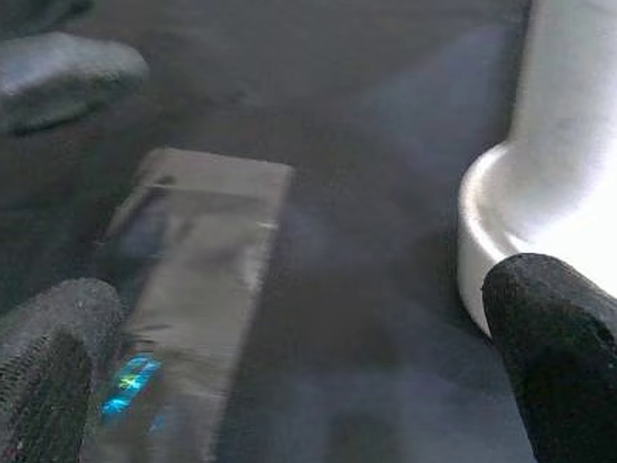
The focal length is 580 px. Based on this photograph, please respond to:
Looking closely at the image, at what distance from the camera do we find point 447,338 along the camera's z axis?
162 mm

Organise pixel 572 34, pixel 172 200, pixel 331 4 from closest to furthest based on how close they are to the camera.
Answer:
pixel 572 34 < pixel 172 200 < pixel 331 4

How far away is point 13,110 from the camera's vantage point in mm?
156

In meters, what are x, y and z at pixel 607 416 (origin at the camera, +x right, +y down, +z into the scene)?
(0.035, 0.022, 0.072)

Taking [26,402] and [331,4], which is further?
[331,4]

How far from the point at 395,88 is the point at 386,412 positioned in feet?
0.44

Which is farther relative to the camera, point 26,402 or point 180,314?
point 180,314

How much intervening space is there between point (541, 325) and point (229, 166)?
0.15 metres

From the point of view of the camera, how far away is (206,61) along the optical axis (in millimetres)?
268

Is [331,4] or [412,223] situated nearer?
[412,223]

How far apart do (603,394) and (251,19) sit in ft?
0.85

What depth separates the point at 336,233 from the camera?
0.19 metres

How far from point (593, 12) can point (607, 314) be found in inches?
2.01

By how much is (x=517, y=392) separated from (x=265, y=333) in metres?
0.09

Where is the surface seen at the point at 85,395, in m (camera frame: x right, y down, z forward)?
(-0.032, 0.024, 0.081)

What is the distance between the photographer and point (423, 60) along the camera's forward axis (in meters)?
0.24

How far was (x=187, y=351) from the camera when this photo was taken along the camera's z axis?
0.548ft

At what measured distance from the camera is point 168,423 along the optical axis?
15.3cm

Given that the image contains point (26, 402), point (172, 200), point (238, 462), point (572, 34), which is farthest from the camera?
point (172, 200)

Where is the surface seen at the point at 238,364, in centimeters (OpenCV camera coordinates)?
(-2.0, 3.8, 16.3)

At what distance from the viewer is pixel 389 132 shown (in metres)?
0.22

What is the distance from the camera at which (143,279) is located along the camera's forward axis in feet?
0.61

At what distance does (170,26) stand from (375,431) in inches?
9.25
